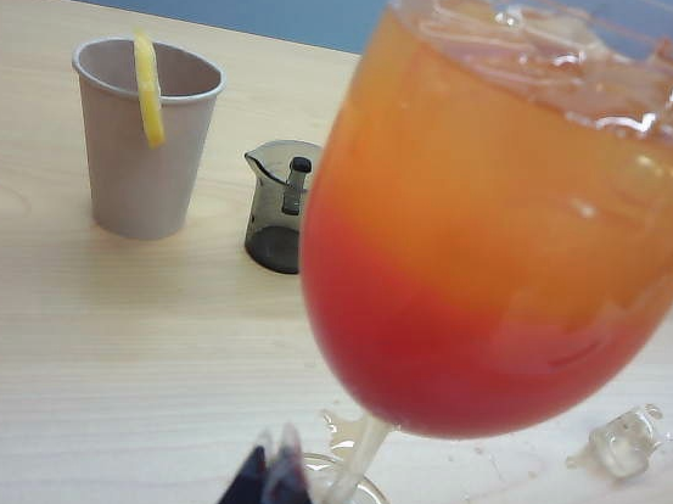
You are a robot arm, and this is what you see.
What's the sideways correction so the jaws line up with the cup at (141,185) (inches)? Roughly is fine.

4 to the left

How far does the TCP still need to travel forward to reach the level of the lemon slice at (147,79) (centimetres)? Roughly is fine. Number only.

17

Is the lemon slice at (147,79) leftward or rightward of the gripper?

left

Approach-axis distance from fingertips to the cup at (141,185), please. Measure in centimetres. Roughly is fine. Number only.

21

